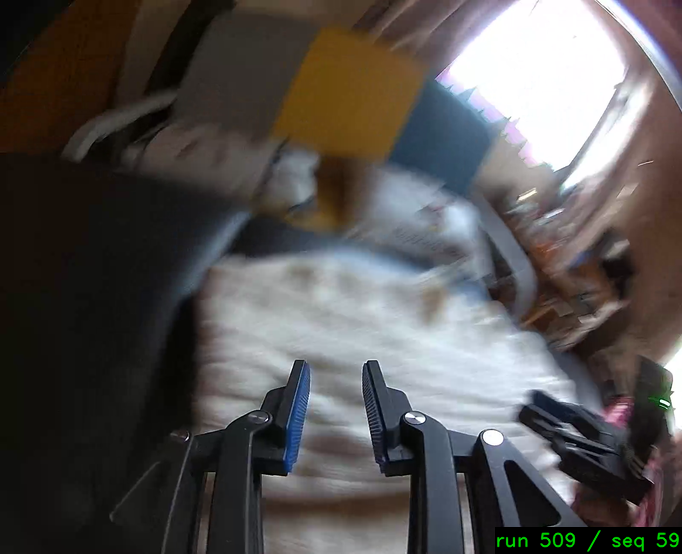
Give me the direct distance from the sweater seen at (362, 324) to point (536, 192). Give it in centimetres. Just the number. 159.8
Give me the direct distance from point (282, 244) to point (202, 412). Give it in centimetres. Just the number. 17.8
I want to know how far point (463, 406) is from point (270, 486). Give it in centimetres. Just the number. 13.9
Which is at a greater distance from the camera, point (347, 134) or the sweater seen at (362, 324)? point (347, 134)
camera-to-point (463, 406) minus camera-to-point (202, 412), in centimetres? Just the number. 6.2
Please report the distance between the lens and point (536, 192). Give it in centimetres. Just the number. 109.5
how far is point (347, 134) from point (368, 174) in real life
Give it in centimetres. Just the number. 17.1
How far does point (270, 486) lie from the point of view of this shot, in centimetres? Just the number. 9.0
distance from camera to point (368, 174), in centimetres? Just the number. 68.3
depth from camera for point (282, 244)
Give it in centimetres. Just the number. 24.3
